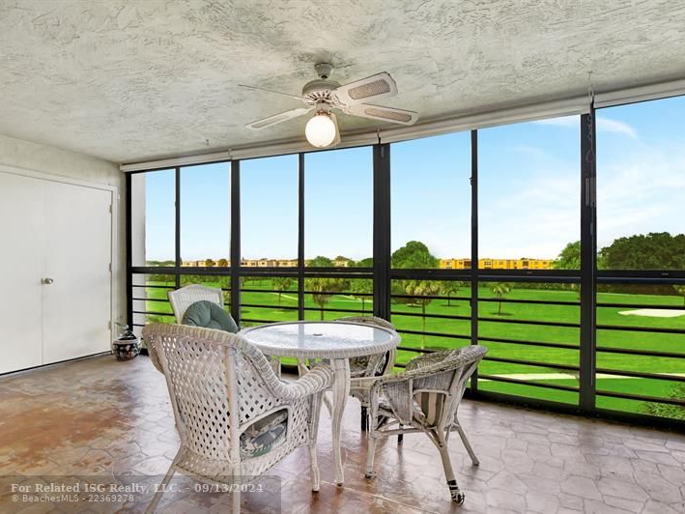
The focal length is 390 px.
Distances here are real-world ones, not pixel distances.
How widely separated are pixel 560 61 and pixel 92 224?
16.7ft

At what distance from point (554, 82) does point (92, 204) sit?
5028mm

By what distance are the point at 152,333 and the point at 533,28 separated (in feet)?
7.95

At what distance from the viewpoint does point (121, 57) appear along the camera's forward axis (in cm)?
241

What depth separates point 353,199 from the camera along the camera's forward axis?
5.12 meters

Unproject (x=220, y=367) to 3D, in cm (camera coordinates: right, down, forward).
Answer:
(-47, 43, 154)

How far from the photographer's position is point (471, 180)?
3.43m

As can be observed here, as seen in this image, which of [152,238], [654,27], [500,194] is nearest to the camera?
[654,27]

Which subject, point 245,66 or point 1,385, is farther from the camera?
point 1,385

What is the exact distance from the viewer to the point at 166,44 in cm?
226

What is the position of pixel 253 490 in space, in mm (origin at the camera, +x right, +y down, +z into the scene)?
(-457, 1200, 2027)

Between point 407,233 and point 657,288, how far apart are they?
6.77ft

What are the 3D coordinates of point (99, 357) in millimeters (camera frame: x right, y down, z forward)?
(-2969, 1236, 4836)

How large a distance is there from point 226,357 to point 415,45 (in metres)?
1.97

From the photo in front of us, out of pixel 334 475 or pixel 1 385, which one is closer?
pixel 334 475

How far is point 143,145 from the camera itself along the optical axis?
4.35 metres

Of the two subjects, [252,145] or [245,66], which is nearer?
[245,66]

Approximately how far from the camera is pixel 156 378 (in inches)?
155

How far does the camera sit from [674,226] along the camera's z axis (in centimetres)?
316

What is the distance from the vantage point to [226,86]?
9.28 feet

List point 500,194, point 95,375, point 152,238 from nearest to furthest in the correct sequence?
point 500,194, point 95,375, point 152,238

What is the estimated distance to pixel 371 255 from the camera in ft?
12.7

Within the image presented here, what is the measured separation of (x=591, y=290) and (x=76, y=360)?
539cm
